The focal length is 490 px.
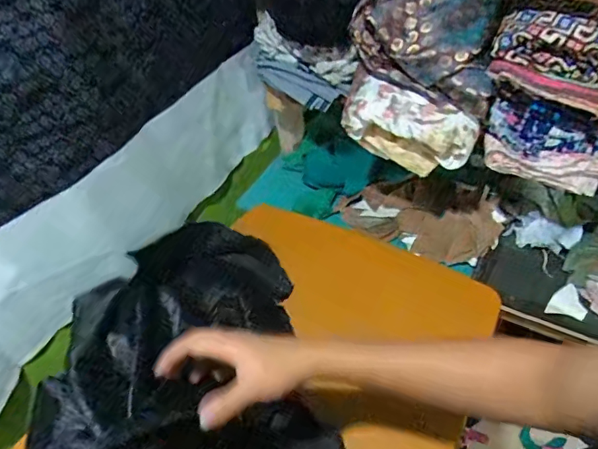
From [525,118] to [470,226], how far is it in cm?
28.8

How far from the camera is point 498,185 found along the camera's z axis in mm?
1012

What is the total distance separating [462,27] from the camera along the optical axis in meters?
0.684

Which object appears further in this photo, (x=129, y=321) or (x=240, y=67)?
(x=240, y=67)

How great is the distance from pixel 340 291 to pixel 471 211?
0.348 meters

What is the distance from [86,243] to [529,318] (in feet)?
2.477

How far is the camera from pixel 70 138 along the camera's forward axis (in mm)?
750

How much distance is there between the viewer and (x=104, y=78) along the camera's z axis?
772 mm

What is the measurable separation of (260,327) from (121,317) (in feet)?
0.639

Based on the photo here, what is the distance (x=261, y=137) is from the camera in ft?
4.004

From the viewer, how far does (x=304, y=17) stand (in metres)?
0.801

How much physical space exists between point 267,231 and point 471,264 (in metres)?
0.393

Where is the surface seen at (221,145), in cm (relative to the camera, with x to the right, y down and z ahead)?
(-16.0, -16.4, 106.1)

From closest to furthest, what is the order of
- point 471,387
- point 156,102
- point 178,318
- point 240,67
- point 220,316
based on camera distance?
point 471,387 → point 178,318 → point 220,316 → point 156,102 → point 240,67

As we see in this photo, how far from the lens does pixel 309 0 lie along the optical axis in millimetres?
782

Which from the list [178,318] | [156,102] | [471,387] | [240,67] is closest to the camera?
[471,387]

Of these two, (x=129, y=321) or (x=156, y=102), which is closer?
(x=129, y=321)

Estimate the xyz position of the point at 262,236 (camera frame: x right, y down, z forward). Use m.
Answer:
(-0.058, 0.021, 0.813)

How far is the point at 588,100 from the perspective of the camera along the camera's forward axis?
2.001ft

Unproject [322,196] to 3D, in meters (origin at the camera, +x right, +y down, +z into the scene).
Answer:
(0.051, -0.058, 1.039)

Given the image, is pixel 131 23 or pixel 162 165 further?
pixel 162 165

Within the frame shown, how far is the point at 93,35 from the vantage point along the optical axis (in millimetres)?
737

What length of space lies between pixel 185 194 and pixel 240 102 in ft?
0.853
